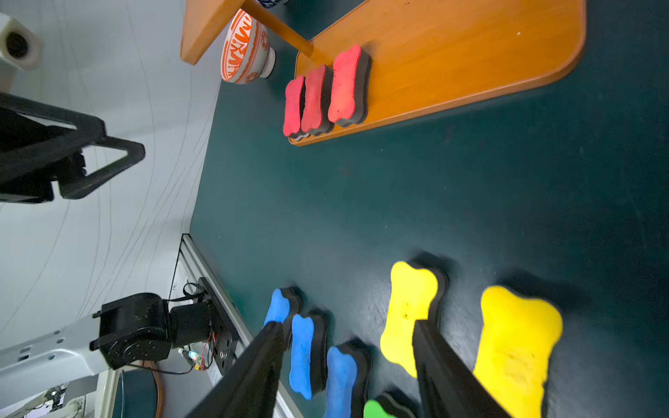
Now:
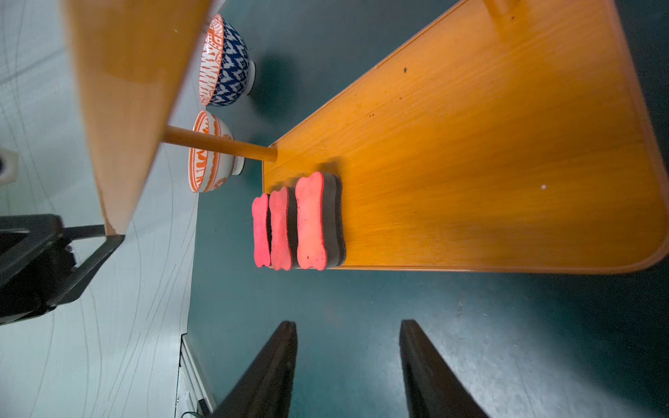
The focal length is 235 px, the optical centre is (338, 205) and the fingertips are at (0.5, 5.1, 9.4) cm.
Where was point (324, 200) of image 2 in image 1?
[358, 67]
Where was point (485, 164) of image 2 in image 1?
[483, 26]
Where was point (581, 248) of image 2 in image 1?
[531, 68]
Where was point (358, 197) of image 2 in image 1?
[385, 69]
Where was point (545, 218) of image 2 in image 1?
[514, 55]
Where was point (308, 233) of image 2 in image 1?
[341, 93]
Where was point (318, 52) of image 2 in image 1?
out of view
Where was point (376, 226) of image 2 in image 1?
[396, 87]
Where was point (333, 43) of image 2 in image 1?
out of view
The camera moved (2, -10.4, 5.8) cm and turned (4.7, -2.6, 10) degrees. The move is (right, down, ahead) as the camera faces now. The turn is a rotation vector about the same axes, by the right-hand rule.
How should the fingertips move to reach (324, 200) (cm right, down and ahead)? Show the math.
Same point in image 1: (358, 67)
Lens distortion: small, but non-square pixels can throw off triangulation
Estimated depth ≈ 17.6 cm
Right of the camera = (x - centre x) · depth / focal length = (324 - 338) · 17.6 / 235 = -1.0 cm
Down from the camera = (y - centre y) · depth / focal length = (200 - 205) · 17.6 / 235 = -0.4 cm
From the fingertips = (right, down, depth) - fingertips = (-1.0, -0.4, 17.6) - (0.5, 5.1, 9.4) = (-1.5, -5.5, 8.2) cm
Would the fingertips close on that exact spot? no
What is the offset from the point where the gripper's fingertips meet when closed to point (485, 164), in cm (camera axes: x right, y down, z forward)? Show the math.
Same point in image 1: (483, 26)
Lens distortion: small, but non-square pixels can throw off triangulation
Estimated depth ≈ 11.8 cm
Right of the camera ≈ 7.4 cm
Down from the camera ≈ -1.9 cm
From the fingertips = (right, down, depth) - fingertips = (7.4, -1.9, 11.8) - (0.5, 5.1, 9.4) = (6.9, -7.0, 2.4) cm
Would the fingertips close on that exact spot? no
